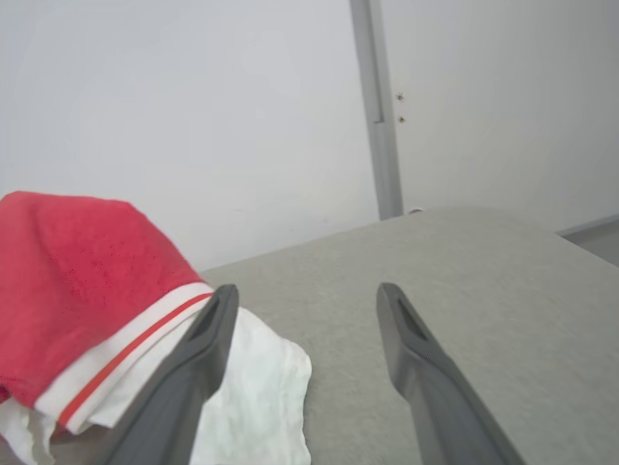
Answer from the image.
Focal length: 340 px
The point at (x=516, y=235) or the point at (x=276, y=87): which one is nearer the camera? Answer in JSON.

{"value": "point at (x=516, y=235)"}

